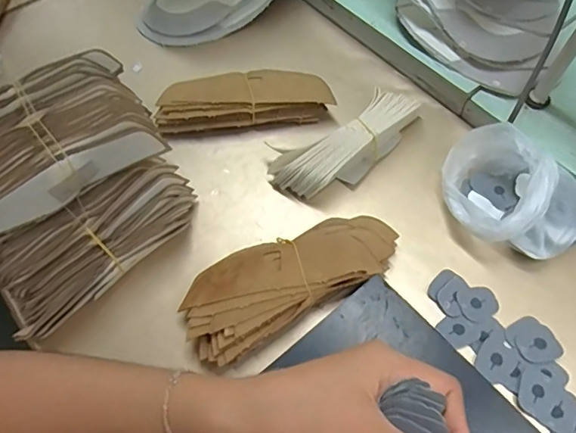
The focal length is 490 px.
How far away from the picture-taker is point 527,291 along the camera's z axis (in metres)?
0.486

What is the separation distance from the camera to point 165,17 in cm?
67.0

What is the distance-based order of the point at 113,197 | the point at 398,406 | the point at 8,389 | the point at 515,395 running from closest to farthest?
the point at 398,406 → the point at 8,389 → the point at 515,395 → the point at 113,197

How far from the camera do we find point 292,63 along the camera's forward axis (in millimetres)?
652

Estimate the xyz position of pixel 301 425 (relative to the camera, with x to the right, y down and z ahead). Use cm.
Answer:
(0.6, 9.8, 23.0)

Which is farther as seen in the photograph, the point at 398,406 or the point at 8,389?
the point at 8,389

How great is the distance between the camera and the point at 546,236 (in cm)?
48.2

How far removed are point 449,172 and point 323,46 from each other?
25.7cm

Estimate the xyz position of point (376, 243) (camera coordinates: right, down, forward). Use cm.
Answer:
(8.8, 2.7, 48.9)

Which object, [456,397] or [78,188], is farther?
[78,188]

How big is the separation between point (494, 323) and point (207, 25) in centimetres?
51.7

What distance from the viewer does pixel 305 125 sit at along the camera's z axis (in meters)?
0.595

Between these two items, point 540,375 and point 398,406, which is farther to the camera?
point 540,375

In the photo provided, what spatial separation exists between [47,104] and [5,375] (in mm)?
285

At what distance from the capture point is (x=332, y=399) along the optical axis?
235 millimetres

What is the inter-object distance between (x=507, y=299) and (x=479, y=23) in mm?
320

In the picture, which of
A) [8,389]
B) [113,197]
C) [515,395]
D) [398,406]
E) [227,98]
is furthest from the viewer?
[227,98]

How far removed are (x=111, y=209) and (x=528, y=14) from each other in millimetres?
499

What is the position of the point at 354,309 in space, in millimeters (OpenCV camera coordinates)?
(63, 87, 460)

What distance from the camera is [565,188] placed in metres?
0.495

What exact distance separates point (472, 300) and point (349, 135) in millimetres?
210

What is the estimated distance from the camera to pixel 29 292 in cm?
46.0

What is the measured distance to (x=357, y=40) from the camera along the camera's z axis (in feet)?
2.156
